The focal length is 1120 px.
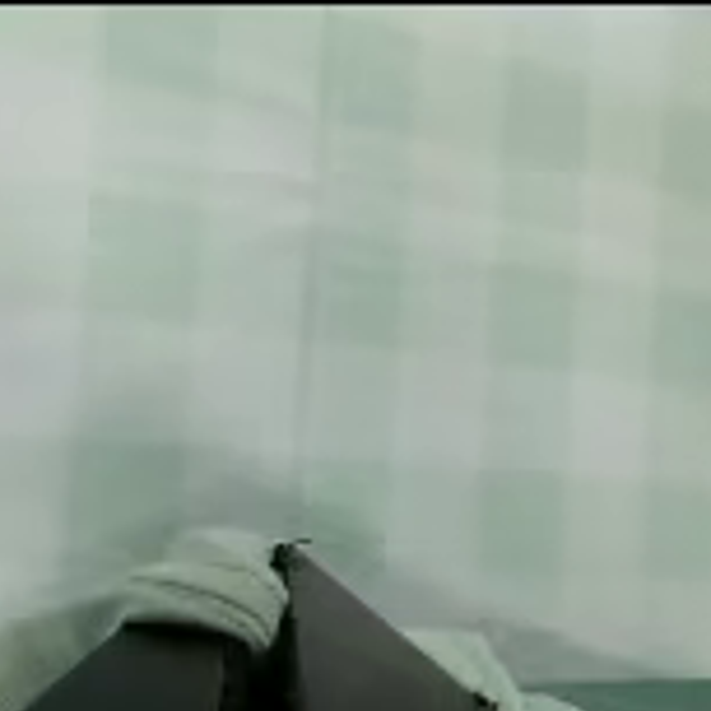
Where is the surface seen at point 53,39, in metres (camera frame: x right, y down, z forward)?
(-0.097, -0.101, 0.357)

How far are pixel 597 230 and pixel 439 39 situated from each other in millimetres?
98

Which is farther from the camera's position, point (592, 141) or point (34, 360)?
point (592, 141)

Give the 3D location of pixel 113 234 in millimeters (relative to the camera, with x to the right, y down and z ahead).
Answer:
(-78, -39, 359)

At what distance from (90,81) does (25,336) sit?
8.7 cm

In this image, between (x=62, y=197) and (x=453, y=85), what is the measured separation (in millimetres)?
158

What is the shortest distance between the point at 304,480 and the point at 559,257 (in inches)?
5.51

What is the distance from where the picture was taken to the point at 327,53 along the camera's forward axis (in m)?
0.404

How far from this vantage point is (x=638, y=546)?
0.450 m

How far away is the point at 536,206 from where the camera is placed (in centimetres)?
44.0

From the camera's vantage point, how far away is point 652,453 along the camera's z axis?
45.7 cm

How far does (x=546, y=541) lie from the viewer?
0.429 meters

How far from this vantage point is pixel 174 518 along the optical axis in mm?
360

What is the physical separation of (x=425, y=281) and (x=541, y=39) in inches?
4.44

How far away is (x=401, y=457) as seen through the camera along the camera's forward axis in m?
0.402

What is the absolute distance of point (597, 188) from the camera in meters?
0.455

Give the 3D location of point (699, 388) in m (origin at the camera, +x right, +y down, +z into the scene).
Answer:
(0.142, 0.014, 0.472)

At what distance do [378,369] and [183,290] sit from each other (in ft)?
0.254

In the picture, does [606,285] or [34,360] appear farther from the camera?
[606,285]

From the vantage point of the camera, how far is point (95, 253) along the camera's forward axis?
1.167ft
